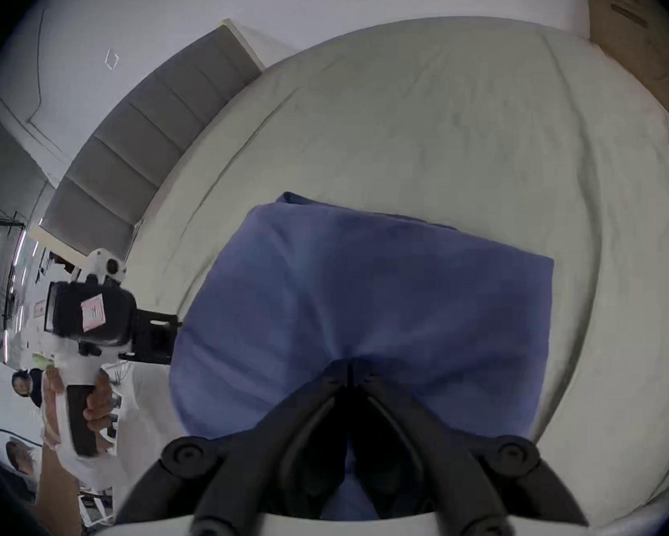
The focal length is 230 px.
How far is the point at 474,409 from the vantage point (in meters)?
0.093

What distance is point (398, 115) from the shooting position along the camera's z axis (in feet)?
0.691

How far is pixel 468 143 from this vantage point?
15.9 centimetres

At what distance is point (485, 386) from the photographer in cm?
9.5

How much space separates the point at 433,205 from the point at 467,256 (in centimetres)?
4.9

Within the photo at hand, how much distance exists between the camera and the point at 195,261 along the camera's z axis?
0.870ft

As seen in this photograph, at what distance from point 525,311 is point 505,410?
5.7 cm

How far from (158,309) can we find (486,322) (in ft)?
1.258

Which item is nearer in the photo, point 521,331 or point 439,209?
point 521,331

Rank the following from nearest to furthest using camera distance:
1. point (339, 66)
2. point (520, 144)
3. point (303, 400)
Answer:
1. point (303, 400)
2. point (520, 144)
3. point (339, 66)

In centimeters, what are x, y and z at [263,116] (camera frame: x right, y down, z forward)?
(-15.1, -31.2, 39.2)

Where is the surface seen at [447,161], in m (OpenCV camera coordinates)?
(0.092, -0.088, 0.161)

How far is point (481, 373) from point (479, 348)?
15 millimetres

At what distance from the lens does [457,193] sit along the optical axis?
5.77 inches

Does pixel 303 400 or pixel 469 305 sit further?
pixel 469 305

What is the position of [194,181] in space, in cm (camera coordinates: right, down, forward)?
(-30.3, -18.4, 41.3)

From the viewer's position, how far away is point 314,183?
0.217 meters

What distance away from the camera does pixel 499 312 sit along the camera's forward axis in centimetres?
10.5

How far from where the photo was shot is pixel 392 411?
0.211ft

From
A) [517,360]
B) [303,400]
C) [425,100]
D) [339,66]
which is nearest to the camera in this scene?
[303,400]

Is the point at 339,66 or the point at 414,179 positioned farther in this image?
the point at 339,66

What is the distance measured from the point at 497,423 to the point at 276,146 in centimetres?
37.4

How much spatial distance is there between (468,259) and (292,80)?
612 millimetres
